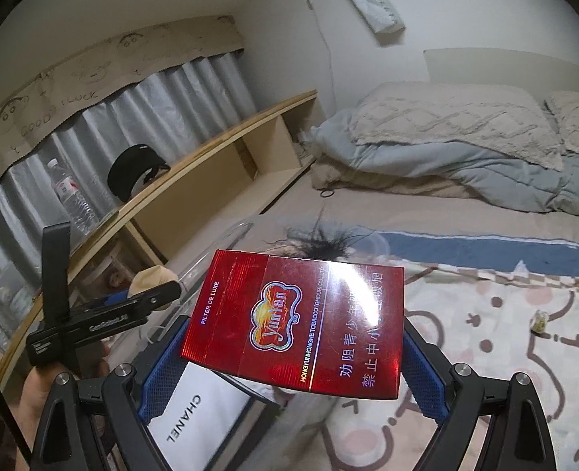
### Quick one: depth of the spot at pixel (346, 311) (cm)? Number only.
8.8

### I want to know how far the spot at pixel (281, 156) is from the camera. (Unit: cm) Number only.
102.0

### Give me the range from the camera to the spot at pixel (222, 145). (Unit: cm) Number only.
70.0

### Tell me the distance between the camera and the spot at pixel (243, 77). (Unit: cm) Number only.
117.8

